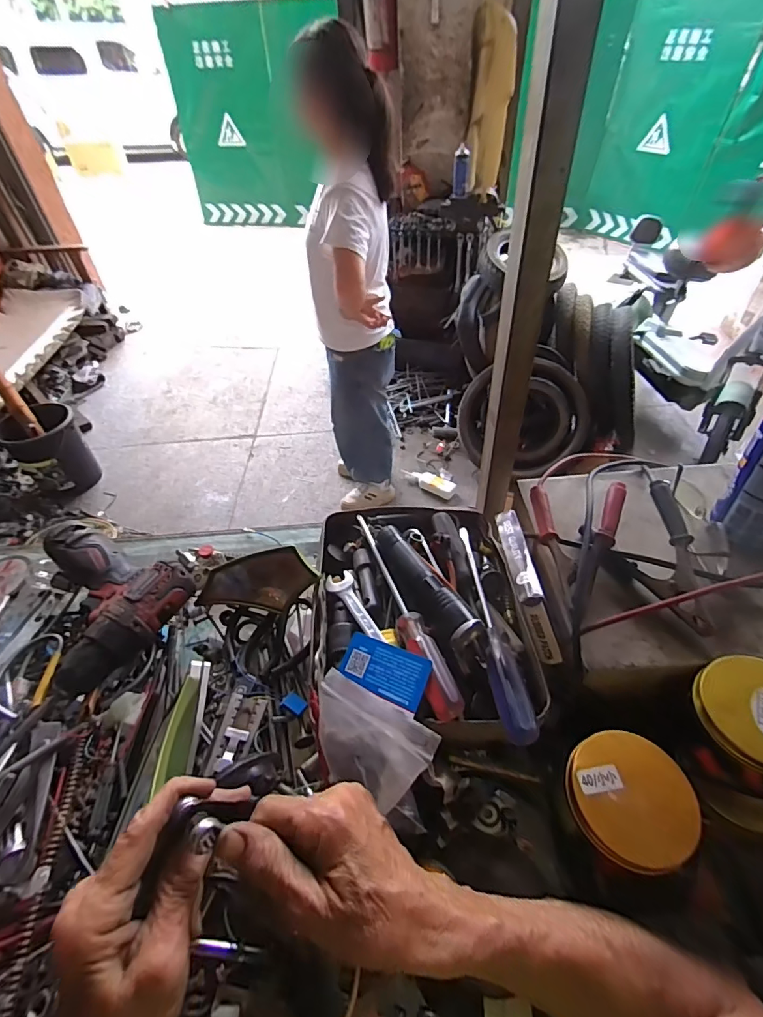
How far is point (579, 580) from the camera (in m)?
0.402
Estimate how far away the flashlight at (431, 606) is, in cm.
43.2
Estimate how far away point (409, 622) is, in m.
0.411
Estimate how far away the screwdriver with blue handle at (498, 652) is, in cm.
42.1
